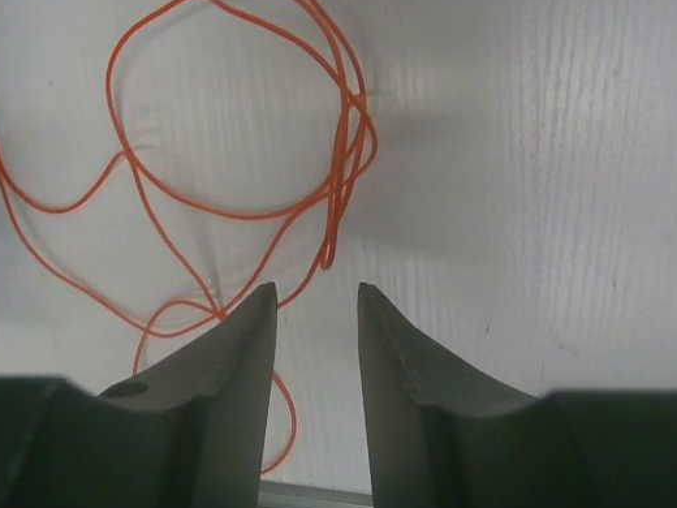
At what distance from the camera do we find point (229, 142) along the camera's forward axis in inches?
7.75

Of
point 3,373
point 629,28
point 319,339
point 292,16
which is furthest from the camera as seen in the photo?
point 3,373

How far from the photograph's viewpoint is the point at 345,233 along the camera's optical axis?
0.20m

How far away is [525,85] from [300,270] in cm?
10.7

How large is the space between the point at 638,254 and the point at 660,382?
5.1cm

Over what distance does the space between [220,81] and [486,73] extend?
0.317 ft

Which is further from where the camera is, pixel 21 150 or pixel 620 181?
pixel 21 150

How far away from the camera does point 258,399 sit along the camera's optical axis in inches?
4.15

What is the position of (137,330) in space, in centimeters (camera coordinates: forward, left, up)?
(23.7, 9.5, -3.6)

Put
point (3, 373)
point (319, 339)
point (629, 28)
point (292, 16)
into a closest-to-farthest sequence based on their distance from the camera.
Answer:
1. point (629, 28)
2. point (292, 16)
3. point (319, 339)
4. point (3, 373)

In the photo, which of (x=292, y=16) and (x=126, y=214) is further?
(x=126, y=214)

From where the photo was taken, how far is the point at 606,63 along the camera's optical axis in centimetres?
16.1

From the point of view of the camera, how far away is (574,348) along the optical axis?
7.61 inches

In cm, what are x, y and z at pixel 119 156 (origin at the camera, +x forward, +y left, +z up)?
(20.8, 9.2, 4.1)

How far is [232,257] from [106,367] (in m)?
0.10

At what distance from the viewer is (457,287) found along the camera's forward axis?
0.20 meters

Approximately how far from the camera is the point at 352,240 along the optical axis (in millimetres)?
199

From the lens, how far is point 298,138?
191 mm

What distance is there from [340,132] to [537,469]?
16.4 centimetres

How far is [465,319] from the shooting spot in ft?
0.65

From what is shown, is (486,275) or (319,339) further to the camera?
(319,339)

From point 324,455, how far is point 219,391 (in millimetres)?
177

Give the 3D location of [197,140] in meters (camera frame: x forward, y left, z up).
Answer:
(0.200, 0.056, 0.046)
